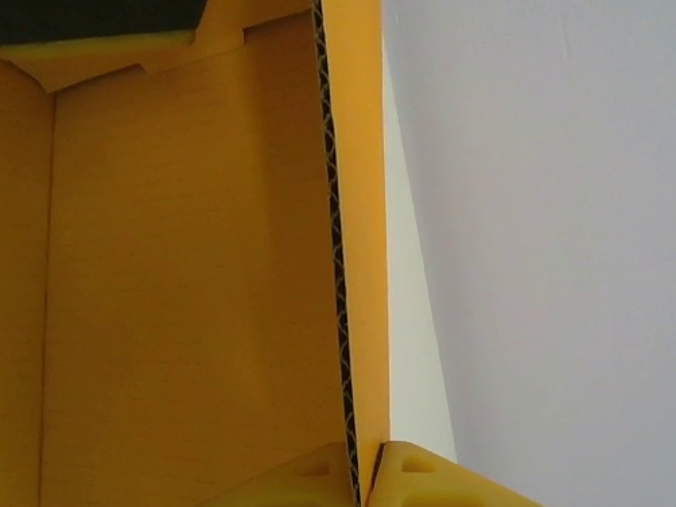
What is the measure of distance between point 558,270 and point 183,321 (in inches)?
13.37

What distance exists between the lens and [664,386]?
0.39 m

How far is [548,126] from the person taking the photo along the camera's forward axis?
14.81 inches

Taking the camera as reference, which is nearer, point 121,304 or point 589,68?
point 121,304

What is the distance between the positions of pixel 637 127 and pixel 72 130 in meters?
0.34

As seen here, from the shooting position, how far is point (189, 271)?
0.459 ft

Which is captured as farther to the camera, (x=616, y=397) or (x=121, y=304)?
(x=616, y=397)

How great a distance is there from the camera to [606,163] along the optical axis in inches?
14.33

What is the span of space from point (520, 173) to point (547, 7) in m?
0.11

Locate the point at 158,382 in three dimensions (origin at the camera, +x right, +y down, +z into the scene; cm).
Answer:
(-4.8, 3.4, 14.0)

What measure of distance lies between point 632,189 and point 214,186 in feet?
1.06

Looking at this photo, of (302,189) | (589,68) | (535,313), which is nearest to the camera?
(302,189)

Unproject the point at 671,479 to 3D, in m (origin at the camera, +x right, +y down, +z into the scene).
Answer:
(0.268, 0.181, 0.405)

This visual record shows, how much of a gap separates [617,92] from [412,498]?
35.9cm

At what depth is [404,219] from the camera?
405 mm

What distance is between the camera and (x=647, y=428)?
40.5cm

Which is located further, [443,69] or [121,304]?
[443,69]

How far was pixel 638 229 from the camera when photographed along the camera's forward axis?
1.200ft

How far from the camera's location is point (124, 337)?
0.14m

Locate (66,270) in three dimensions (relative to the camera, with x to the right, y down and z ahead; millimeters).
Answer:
(-77, 5, 151)

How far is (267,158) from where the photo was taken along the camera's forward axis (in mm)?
139

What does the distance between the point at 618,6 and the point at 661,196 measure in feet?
0.42

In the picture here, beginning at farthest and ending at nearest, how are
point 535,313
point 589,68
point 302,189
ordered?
point 535,313
point 589,68
point 302,189
